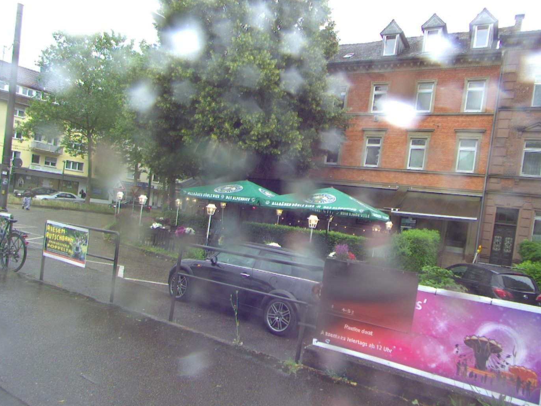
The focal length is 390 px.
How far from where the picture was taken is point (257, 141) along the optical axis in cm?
1921

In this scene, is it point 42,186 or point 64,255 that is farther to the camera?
point 42,186

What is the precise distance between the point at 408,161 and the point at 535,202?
23.5 ft

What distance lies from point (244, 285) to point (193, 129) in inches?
605

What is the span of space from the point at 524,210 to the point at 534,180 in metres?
1.64

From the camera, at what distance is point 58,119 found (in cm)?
3369

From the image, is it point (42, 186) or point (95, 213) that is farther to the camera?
point (42, 186)

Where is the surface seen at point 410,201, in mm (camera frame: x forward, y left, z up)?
(23062, -8351, 78)

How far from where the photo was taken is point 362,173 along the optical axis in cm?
2580

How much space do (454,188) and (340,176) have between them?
7173 millimetres

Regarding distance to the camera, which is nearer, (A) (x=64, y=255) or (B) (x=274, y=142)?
(A) (x=64, y=255)

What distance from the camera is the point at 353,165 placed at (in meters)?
26.1

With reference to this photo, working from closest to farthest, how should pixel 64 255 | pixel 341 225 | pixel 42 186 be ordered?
1. pixel 64 255
2. pixel 341 225
3. pixel 42 186

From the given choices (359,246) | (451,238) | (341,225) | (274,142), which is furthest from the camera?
(341,225)

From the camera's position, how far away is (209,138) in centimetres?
1844

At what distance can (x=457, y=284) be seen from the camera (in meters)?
11.8

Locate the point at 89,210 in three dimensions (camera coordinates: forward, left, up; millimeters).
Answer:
(35963, 16663, -642)

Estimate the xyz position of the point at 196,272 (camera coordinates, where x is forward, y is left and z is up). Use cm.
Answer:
(760, 146, -132)

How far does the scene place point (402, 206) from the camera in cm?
2233

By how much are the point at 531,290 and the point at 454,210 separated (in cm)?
1113

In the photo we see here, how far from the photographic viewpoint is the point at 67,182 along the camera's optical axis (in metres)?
56.9

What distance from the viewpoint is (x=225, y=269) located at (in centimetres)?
724

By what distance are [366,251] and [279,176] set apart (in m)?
12.0
